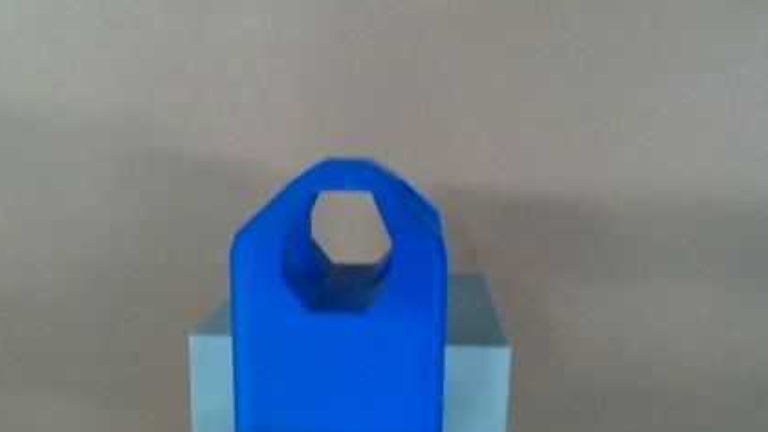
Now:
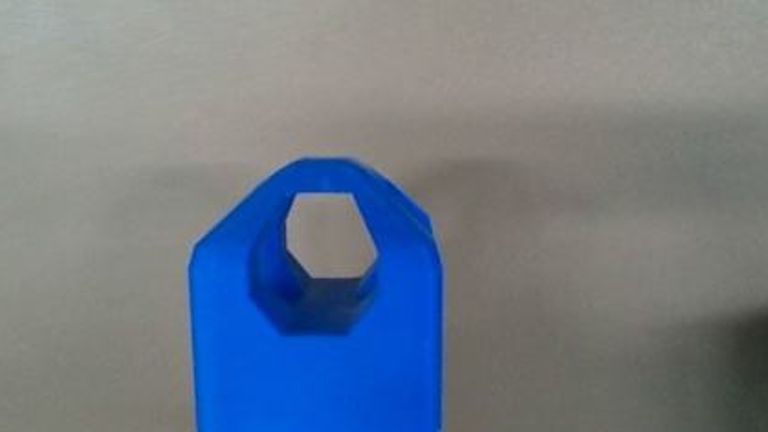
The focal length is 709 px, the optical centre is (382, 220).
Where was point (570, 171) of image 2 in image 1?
[23, 148]
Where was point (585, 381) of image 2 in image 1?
[36, 314]
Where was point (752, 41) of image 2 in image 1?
[156, 68]
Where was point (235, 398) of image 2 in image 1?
moved
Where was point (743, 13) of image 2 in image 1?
[149, 47]
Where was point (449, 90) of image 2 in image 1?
out of view
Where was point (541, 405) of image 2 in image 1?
[3, 328]
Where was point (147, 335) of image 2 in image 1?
out of view
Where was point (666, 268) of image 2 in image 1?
[95, 233]
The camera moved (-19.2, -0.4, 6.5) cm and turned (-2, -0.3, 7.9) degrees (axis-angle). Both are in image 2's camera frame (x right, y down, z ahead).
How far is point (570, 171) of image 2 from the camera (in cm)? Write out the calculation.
Same point in image 1: (23, 148)
Lens distortion: small
With the camera's turn undone = (23, 148) rotated by (2, 0.3, -7.9) degrees = (18, 173)
Parallax in x = 18 - 570 = -552 px
Pixels from centre = 18 - 382 = -364 px
Depth = (focal length · move right - pixels from centre · move ahead) / parallax = (709 · (-19.2) - (-364) · 6.5) / (-552) = (-13612.8 - (-2366)) / (-552) = -11246.8 / (-552) = 20.4 cm
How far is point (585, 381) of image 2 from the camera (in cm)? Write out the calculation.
Same point in image 1: (36, 314)
Lens distortion: small
With the camera's turn undone = (36, 314) rotated by (2, 0.3, -7.9) degrees = (57, 335)
Parallax in x = 57 - 585 = -528 px
Pixels from centre = 57 - 382 = -325 px
Depth = (focal length · move right - pixels from centre · move ahead) / parallax = (709 · (-19.2) - (-325) · 6.5) / (-528) = (-13612.8 - (-2112.5)) / (-528) = -11500.3 / (-528) = 21.8 cm
